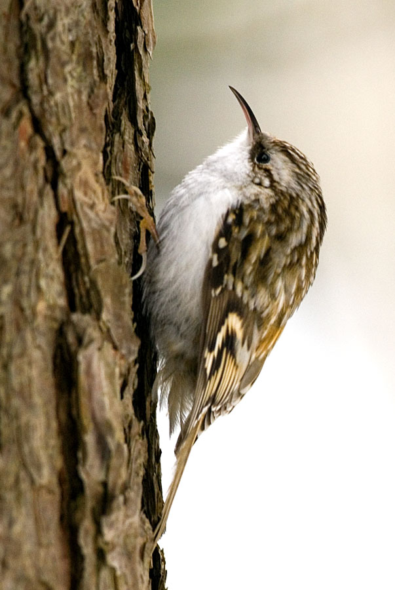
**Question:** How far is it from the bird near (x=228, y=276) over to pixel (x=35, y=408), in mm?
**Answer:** ~75 millimeters

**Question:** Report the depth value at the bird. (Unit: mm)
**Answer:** ~240 millimeters

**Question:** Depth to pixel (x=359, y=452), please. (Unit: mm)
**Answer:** ~356 millimeters

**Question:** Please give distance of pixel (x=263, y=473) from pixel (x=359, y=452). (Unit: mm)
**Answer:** ~37 millimeters

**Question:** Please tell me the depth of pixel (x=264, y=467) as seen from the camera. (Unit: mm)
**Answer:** ~349 millimeters

